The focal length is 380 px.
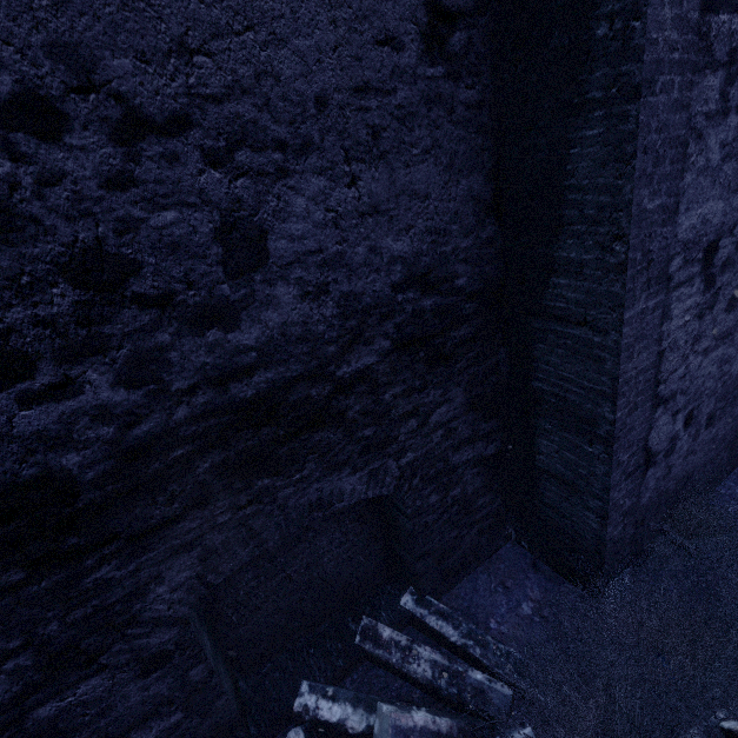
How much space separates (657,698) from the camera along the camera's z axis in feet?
6.64

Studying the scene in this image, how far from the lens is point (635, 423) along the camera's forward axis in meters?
2.40

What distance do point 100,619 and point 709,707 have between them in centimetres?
307

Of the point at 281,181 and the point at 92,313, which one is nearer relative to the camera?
the point at 92,313

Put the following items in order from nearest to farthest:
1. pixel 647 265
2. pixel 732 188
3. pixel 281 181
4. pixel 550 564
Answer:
pixel 281 181 < pixel 647 265 < pixel 732 188 < pixel 550 564

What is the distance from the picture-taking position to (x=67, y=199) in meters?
1.29

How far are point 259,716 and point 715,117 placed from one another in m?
4.48

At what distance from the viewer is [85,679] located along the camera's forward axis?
5.63 feet

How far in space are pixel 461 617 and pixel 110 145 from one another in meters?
3.45

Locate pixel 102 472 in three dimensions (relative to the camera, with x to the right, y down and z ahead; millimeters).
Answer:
(-1090, 425, 1547)

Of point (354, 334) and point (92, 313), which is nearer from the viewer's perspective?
point (92, 313)

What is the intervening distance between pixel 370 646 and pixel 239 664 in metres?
0.94

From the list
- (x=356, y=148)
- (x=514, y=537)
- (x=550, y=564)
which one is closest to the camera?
(x=356, y=148)

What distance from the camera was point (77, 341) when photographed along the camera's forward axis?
140 cm

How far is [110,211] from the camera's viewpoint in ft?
4.44

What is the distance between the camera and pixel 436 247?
219 centimetres

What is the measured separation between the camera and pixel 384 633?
9.18ft

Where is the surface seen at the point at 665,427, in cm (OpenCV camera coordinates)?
(212, 42, 267)

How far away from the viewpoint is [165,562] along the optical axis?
1784mm

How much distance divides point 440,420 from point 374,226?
135 centimetres

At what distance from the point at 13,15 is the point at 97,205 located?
1.70 ft

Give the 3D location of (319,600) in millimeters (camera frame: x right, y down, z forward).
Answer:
(-383, 1802, 2916)
